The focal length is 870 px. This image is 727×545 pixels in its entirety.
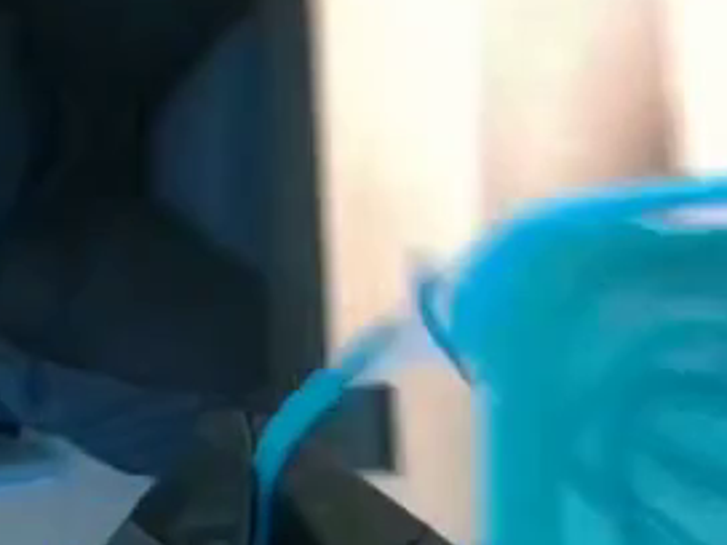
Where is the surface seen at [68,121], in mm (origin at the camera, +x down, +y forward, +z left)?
(-127, 693, 245)

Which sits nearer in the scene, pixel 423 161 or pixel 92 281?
pixel 423 161

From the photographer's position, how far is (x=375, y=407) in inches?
9.49

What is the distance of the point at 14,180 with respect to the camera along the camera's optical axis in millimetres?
656

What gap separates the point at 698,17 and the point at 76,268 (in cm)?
53.1

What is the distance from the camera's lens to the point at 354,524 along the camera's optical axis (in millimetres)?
75

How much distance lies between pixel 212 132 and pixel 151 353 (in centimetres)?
18.2

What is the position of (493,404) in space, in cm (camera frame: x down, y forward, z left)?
(2.8, 19.1, -2.6)

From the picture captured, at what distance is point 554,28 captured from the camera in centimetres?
23.0

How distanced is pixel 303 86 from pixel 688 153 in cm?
10.5

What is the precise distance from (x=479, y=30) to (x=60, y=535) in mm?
880

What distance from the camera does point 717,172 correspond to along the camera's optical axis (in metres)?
0.212

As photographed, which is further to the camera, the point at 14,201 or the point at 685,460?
the point at 14,201

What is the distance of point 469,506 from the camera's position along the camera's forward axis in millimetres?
232

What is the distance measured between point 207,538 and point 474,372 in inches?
4.86

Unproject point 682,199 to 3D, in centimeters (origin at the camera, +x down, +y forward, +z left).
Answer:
(-1.2, 15.9, -5.2)

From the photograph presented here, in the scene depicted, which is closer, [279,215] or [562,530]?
[562,530]

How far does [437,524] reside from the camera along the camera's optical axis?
0.234m

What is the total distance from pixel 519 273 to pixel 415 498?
83mm

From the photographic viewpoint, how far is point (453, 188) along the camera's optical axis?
23.9 centimetres

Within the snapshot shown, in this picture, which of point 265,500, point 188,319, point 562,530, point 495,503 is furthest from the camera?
point 188,319

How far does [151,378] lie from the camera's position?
62.9 cm

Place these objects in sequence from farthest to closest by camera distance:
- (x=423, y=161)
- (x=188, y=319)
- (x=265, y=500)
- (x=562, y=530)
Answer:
(x=188, y=319) → (x=423, y=161) → (x=562, y=530) → (x=265, y=500)
